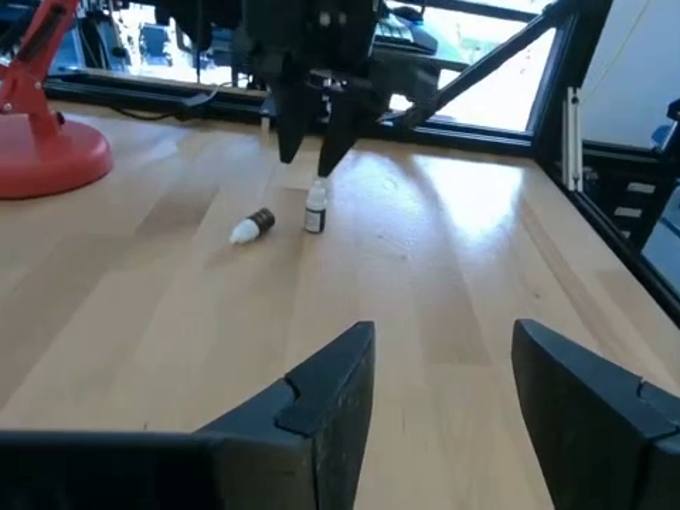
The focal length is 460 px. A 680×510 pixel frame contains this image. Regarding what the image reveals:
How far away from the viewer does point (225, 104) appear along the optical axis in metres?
0.669

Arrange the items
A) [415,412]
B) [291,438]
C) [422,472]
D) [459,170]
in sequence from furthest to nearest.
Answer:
1. [459,170]
2. [415,412]
3. [422,472]
4. [291,438]

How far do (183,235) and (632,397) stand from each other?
0.388 meters

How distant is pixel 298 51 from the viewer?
366mm

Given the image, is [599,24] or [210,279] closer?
[210,279]

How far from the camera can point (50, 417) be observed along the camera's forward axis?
0.822 ft

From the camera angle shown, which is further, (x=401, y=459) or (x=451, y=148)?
(x=451, y=148)

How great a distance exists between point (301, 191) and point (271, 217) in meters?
0.089

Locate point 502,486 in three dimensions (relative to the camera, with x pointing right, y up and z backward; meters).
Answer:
(0.086, -0.123, -0.233)

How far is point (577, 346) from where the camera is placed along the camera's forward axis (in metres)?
0.083

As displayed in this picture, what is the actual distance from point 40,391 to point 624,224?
79.6 cm

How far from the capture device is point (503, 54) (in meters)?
0.610

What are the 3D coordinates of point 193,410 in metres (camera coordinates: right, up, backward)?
(-0.080, -0.086, -0.261)

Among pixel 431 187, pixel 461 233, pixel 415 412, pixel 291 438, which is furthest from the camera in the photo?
pixel 431 187

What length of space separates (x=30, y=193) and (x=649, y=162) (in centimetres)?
80.0

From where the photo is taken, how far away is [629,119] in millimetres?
2793

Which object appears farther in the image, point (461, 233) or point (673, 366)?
point (461, 233)

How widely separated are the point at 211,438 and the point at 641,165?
31.95 inches

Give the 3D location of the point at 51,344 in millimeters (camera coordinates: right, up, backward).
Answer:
(-172, -54, -293)

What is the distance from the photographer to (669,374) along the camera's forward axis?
315 mm

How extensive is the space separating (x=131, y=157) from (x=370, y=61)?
31.1cm

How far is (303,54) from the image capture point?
1.196 ft

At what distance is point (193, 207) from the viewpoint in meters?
0.451
